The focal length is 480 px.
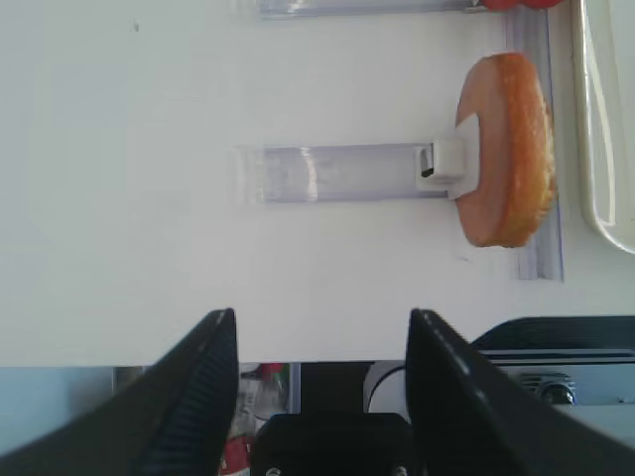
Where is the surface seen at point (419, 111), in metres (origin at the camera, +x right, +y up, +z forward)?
(0.061, 0.063, 0.296)

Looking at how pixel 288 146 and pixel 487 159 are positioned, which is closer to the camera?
pixel 487 159

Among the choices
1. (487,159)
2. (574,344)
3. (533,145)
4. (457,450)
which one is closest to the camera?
(457,450)

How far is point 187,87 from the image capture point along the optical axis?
300mm

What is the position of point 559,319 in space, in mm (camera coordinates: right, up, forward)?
(145, -63, 296)

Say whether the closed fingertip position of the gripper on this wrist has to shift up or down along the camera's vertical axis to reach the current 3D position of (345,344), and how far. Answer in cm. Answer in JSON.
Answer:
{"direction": "down", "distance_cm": 4.9}

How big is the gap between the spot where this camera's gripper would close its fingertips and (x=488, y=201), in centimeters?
13.0

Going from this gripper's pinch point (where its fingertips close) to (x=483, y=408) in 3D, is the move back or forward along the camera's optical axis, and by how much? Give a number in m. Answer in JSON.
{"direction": "back", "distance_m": 0.046}

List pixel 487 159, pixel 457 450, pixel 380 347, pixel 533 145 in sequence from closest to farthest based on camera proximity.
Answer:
pixel 457 450, pixel 533 145, pixel 487 159, pixel 380 347

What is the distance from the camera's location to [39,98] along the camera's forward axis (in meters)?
0.30

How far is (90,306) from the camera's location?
0.29 metres

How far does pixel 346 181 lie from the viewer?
29.4 centimetres

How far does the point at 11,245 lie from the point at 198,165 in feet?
0.40

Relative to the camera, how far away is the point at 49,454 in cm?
6.2

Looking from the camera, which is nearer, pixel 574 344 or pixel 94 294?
pixel 94 294

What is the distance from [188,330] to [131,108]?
0.14 meters

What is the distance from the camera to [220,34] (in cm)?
30.0

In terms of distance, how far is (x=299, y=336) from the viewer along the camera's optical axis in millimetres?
292

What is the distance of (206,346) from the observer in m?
0.10

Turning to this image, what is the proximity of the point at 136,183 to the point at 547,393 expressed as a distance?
348mm

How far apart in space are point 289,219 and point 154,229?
0.270 feet

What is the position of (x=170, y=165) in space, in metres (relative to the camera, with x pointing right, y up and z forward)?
(-0.091, 0.031, 0.298)

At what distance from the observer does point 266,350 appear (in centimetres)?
29.2

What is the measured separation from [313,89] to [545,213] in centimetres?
15.6

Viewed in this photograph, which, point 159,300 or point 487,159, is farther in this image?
point 159,300

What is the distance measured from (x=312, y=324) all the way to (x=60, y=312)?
0.15 m

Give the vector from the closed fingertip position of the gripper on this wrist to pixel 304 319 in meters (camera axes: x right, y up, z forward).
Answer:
(-0.010, -0.034, 0.171)
